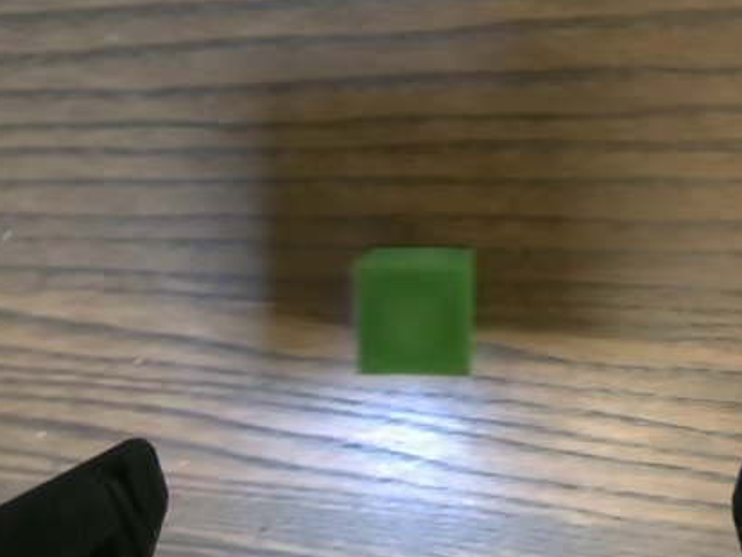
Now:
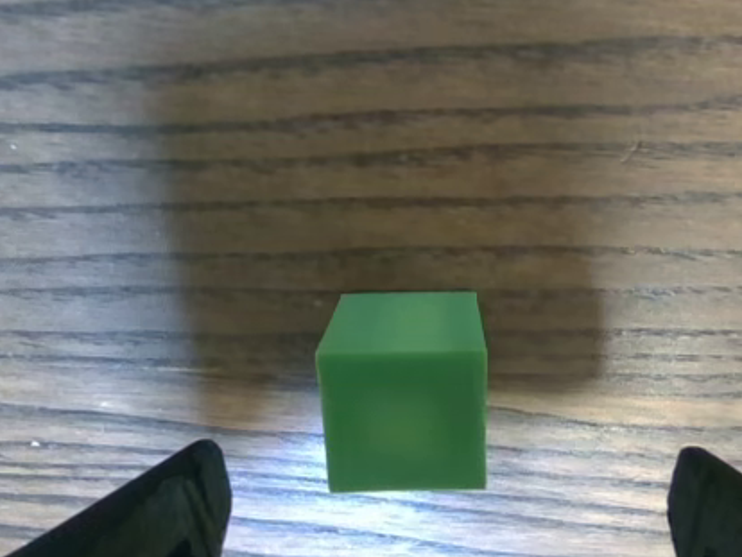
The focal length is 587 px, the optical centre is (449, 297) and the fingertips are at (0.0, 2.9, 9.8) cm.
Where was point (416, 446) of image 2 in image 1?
[419, 338]
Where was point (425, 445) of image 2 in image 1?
[425, 337]
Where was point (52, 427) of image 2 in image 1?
[153, 348]
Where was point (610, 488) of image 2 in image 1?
[581, 417]
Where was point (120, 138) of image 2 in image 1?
[226, 132]
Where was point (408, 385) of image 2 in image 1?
[418, 290]
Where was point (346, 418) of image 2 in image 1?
[375, 314]
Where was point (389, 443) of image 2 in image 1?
[400, 334]
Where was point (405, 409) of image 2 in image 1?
[415, 308]
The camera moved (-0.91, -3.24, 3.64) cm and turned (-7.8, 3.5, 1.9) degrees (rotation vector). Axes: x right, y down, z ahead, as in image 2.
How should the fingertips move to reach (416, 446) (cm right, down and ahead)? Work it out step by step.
In image 1: (419, 338)
Lens distortion: small
Without the rotation = (419, 338) rotated by (7.8, -3.5, -1.9) degrees = (383, 260)
Shift in y = 260 − 446 = -186 px
Pixels from centre = 260 − 297 = -37 px
Depth = (focal length × move down − pixels from centre × move ahead) ÷ shift = (587 × (-3.24) − (-37) × 3.64) ÷ (-186) = (-1901.88 − (-134.68)) ÷ (-186) = -1767.2 ÷ (-186) = 9.5 cm
Right of the camera = (x − centre x) × depth ÷ focal length = (416 − 449) × 9.5 ÷ 587 = -0.5 cm
Down from the camera = (y − centre y) × depth ÷ focal length = (446 − 297) × 9.5 ÷ 587 = 2.4 cm
Offset = (right, down, depth) − fingertips = (-0.5, 2.4, 9.5) − (0.0, 2.9, 9.8) = (-0.5, -0.5, -0.3) cm
Between the fingers? yes
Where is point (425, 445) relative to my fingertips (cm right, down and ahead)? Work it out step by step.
In image 1: (425, 337)
Lens distortion: small
Without the rotation = (425, 337) rotated by (7.8, -3.5, -1.9) degrees = (389, 258)
Shift in y = 258 − 445 = -187 px
Pixels from centre = 258 − 297 = -39 px
Depth = (focal length × move down − pixels from centre × move ahead) ÷ shift = (587 × (-3.24) − (-39) × 3.64) ÷ (-187) = (-1901.88 − (-141.96)) ÷ (-187) = -1759.92 ÷ (-187) = 9.4 cm
Right of the camera = (x − centre x) × depth ÷ focal length = (425 − 449) × 9.4 ÷ 587 = -0.4 cm
Down from the camera = (y − centre y) × depth ÷ focal length = (445 − 297) × 9.4 ÷ 587 = 2.4 cm
Offset = (right, down, depth) − fingertips = (-0.4, 2.4, 9.4) − (0.0, 2.9, 9.8) = (-0.4, -0.5, -0.4) cm
Between the fingers? yes
